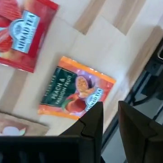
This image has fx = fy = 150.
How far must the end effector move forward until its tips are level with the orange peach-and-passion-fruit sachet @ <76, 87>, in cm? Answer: 5.5 cm.
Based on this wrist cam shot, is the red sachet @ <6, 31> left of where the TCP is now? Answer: Yes.
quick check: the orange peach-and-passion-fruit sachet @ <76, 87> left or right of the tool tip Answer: Left.
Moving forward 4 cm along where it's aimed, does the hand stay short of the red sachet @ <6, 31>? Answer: No.
